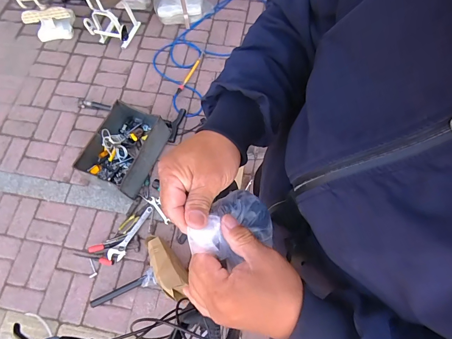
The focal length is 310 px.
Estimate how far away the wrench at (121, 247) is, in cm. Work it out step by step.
Edges: (153, 209), (107, 259)
True size across the line of sight ≈ 30.9 cm
Apparent size = √((153 - 107)² + (259 - 209)²) = 68 px
Depth = focal length × true size / apparent size = 310 × 30.9 / 68 = 140.9 cm
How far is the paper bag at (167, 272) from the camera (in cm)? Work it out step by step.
Edges: (146, 240), (185, 297)
True size across the line of sight ≈ 29.7 cm
Apparent size = √((185 - 146)² + (297 - 240)²) = 69 px
Depth = focal length × true size / apparent size = 310 × 29.7 / 69 = 133.4 cm
